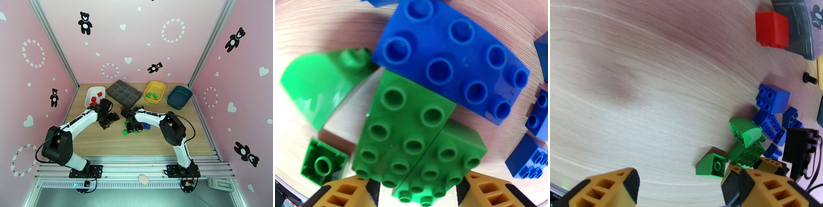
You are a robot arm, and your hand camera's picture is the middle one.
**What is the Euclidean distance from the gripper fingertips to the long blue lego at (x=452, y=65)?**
3.0 in from the fingertips.

